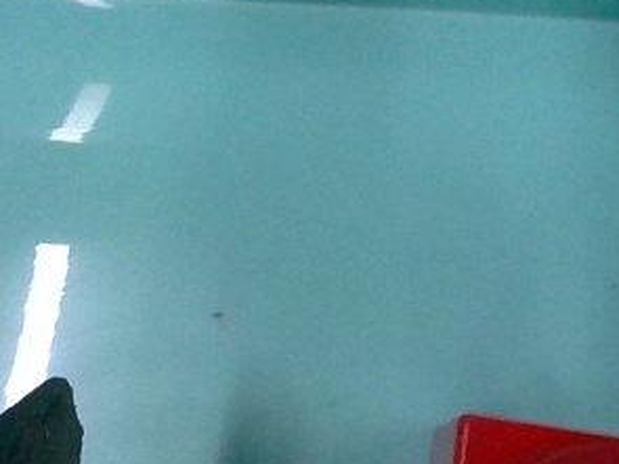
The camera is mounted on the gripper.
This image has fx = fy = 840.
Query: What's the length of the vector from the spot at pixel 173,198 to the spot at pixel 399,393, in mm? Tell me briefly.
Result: roughly 47 millimeters
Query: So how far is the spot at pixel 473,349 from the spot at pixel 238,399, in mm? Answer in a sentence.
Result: That's roughly 36 millimeters.
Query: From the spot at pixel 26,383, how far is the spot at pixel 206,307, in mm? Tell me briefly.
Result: Roughly 30 millimeters in a straight line.
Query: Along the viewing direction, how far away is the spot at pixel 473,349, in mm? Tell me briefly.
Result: 128 millimeters or so.
